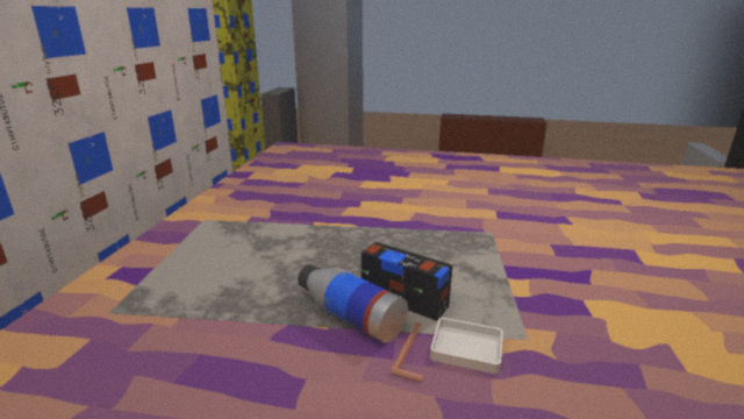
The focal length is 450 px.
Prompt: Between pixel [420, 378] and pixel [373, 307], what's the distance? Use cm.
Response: 8

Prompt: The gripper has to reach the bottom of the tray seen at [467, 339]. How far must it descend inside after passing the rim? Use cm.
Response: 1

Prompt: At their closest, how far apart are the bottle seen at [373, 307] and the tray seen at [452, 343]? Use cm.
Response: 3

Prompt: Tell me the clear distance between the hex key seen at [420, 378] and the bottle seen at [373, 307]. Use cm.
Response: 1

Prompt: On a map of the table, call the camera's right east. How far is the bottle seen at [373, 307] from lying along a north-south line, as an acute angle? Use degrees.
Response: 50

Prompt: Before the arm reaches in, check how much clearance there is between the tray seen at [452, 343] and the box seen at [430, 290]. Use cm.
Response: 1

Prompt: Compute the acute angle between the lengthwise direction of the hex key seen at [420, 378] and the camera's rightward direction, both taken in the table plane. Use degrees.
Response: 68

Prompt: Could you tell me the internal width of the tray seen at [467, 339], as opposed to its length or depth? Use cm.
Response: 5

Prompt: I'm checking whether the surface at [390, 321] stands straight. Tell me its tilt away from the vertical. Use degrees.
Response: 0

